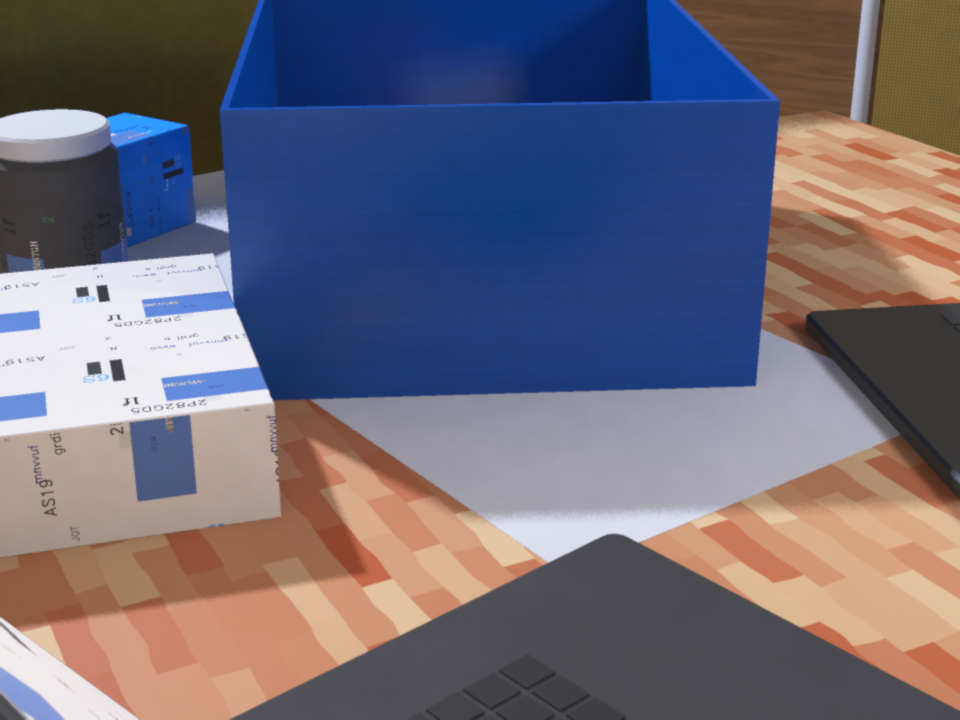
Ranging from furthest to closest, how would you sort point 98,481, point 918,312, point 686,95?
point 686,95, point 918,312, point 98,481

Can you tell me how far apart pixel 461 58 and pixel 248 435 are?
1.816 ft

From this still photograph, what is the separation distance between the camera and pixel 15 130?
93.9 centimetres

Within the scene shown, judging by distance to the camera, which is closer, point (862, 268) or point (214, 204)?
point (862, 268)

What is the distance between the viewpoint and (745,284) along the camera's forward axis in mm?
841

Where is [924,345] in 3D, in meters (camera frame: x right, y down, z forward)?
(0.269, -0.009, 0.894)

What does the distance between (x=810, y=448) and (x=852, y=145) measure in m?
0.62

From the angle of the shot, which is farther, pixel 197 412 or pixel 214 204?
pixel 214 204

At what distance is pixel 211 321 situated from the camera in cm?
79.4

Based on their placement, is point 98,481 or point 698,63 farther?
point 698,63

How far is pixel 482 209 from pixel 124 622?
11.89 inches

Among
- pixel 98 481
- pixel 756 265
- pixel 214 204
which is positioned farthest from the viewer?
pixel 214 204

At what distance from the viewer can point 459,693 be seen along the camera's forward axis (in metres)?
0.58

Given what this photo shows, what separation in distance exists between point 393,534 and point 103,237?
1.179 feet

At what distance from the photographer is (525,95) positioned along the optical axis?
3.907ft

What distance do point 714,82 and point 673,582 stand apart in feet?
1.31

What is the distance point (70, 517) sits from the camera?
0.69 m

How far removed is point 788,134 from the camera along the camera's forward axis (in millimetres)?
1377

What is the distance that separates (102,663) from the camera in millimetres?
617

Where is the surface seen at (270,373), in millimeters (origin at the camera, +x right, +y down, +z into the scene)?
(-119, 8, 842)

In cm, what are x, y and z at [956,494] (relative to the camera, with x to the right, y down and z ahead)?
(24.0, 6.8, 74.4)

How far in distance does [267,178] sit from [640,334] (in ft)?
0.75

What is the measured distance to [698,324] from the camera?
0.85 meters
